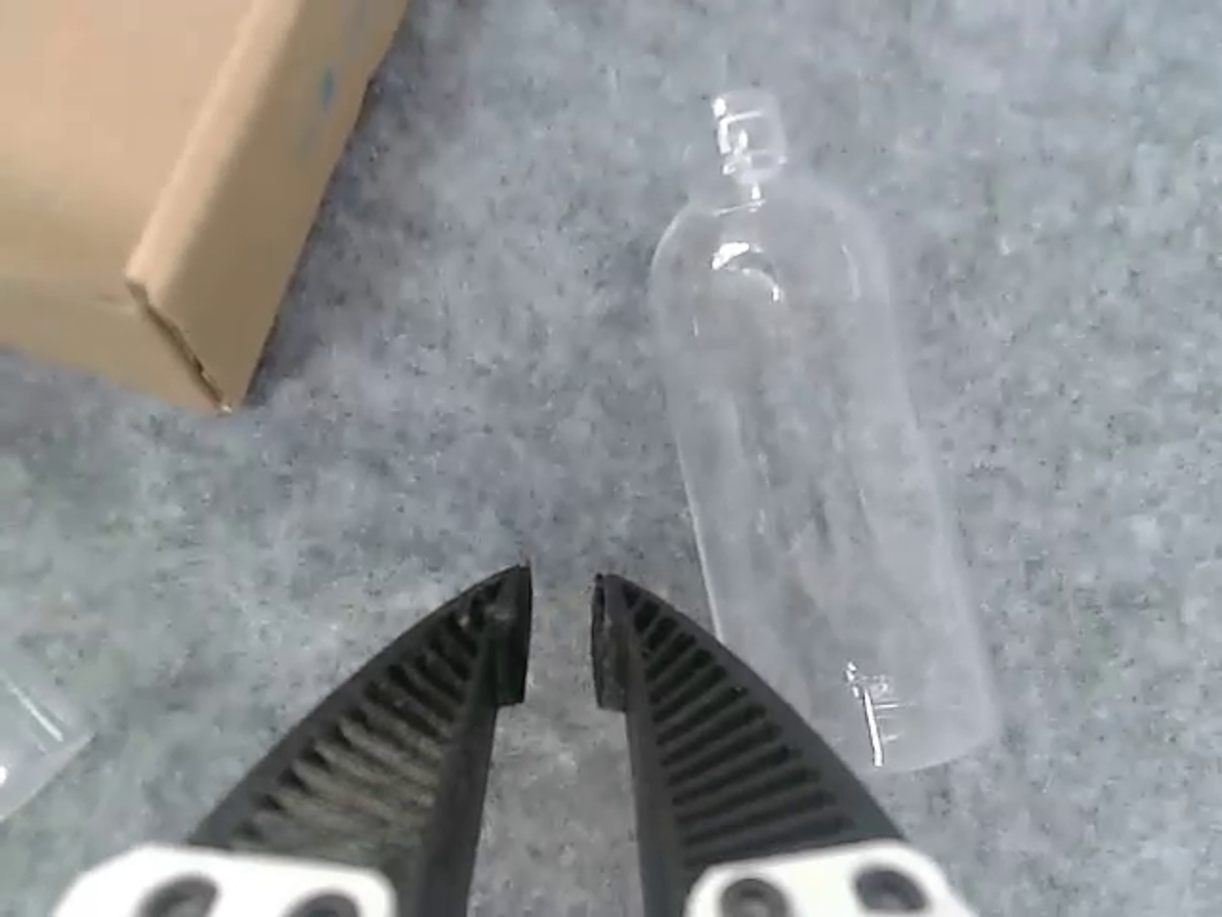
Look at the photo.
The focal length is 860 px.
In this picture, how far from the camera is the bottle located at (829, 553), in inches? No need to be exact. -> approx. 7 inches
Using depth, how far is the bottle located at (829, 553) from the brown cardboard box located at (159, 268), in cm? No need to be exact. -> approx. 12 centimetres
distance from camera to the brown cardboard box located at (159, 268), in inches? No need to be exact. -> approx. 4 inches
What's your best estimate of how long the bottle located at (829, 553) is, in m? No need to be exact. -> approx. 0.14 metres
